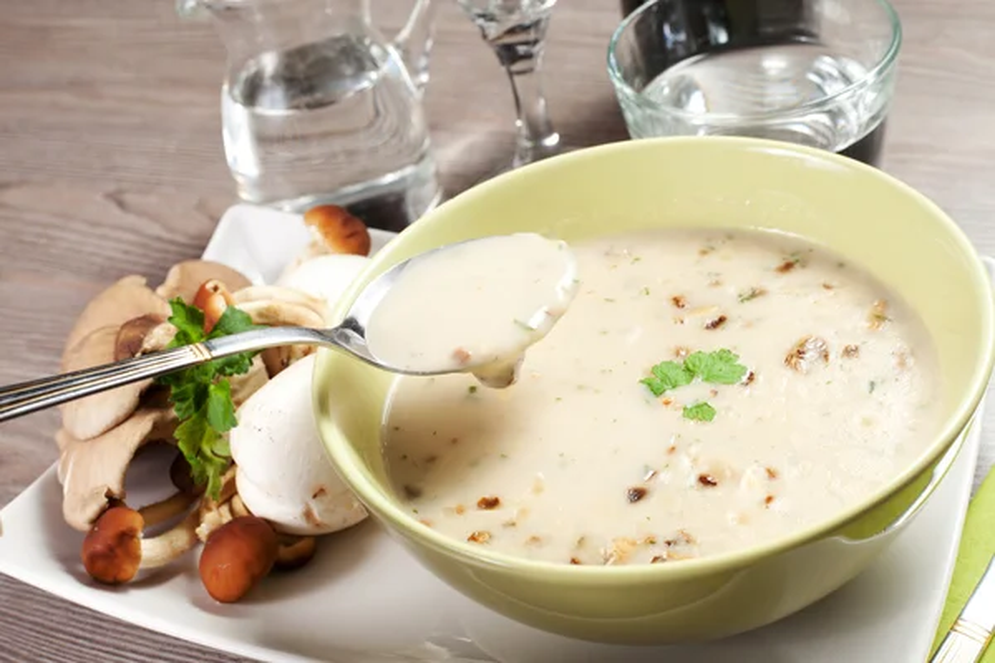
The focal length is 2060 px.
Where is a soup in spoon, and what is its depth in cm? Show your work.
Location: (475, 305)
Endpoints: (368, 347), (576, 267)
Span in the image = √((576 - 368)² + (347 - 267)²) = 223 px
Actual span ≈ 5.3 cm
Distance from the camera = focal length × actual span / span in the image = 2060 × 5.3 / 223 = 49.0 cm
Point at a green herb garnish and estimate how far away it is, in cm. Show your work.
Location: (206, 393)
Endpoints: (203, 312), (208, 494)
Span in the image = √((208 - 203)² + (494 - 312)²) = 182 px
Actual span ≈ 4.6 cm
Distance from the camera = focal length × actual span / span in the image = 2060 × 4.6 / 182 = 52.1 cm
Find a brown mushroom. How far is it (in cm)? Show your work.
Location: (237, 509)
Endpoints: (204, 499), (310, 559)
Span in the image = √((310 - 204)² + (559 - 499)²) = 122 px
Actual span ≈ 3.1 cm
Distance from the camera = focal length × actual span / span in the image = 2060 × 3.1 / 122 = 52.3 cm
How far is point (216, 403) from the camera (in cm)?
50.8
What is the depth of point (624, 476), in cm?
46.0
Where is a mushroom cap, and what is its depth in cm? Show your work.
Location: (289, 459)
Endpoints: (266, 383), (314, 534)
Span in the image = √((314 - 266)² + (534 - 383)²) = 158 px
Actual span ≈ 3.9 cm
Distance from the camera = focal length × actual span / span in the image = 2060 × 3.9 / 158 = 50.8 cm
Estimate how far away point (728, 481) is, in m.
0.454
